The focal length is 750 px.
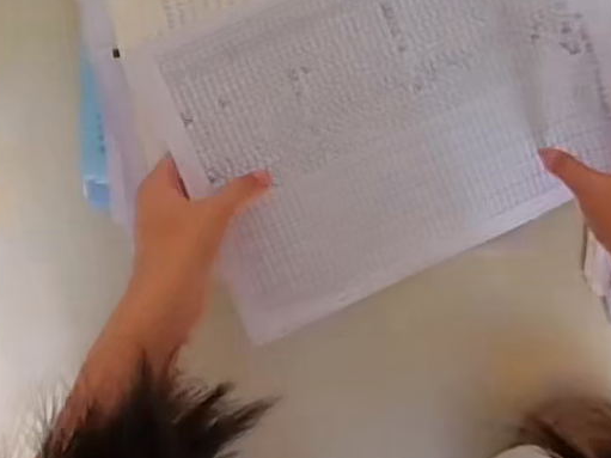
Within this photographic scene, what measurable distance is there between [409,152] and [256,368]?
0.174 m

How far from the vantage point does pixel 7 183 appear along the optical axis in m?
0.569

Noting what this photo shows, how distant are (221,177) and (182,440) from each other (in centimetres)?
20.7

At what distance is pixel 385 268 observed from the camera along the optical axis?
0.507 m

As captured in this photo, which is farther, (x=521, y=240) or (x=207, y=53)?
(x=521, y=240)

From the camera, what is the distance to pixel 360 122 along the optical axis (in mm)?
486

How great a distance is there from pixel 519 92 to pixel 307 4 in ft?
0.491

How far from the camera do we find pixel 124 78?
482 mm

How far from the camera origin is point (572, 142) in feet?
1.626

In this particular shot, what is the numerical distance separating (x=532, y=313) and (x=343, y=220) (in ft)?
0.532

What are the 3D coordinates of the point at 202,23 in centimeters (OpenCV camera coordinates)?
(-6.7, -13.3, 47.3)

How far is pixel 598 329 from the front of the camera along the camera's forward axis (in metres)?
0.538

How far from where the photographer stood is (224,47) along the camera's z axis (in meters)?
0.467

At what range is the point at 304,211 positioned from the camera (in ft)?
1.604

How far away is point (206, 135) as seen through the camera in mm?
470

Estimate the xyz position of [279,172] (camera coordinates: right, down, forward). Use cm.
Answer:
(-1.7, -3.7, 48.0)

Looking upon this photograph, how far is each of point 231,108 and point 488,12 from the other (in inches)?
6.98

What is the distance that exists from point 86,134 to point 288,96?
138mm

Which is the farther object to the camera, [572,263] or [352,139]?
[572,263]

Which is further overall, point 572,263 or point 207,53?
point 572,263

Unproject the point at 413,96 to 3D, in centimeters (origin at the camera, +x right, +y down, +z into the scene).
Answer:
(6.9, -8.7, 48.6)
